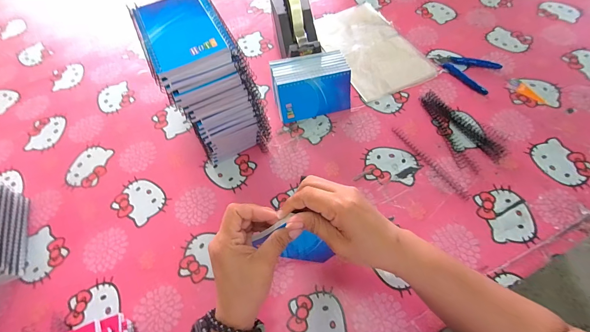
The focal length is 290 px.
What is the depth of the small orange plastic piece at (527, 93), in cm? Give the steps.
Edge pixels: (509, 82), (545, 103)
Actual span ≈ 7.9 cm
Span in the image = √((545 − 509)² + (103 − 82)²) = 42 px
Distance = focal length × actual span ÷ span in the image = 290 × 7.9 ÷ 42 = 54.5 cm
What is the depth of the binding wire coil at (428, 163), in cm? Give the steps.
Edge pixels: (393, 128), (468, 198)
Actual span ≈ 17.1 cm
Span in the image = √((468 − 393)² + (198 − 128)²) = 103 px
Distance = focal length × actual span ÷ span in the image = 290 × 17.1 ÷ 103 = 48.1 cm
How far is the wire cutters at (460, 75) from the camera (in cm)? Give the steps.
Edge pixels: (434, 61), (488, 91)
Actual span ≈ 12.3 cm
Span in the image = √((488 − 434)² + (91 − 61)²) = 62 px
Distance = focal length × actual span ÷ span in the image = 290 × 12.3 ÷ 62 = 57.5 cm
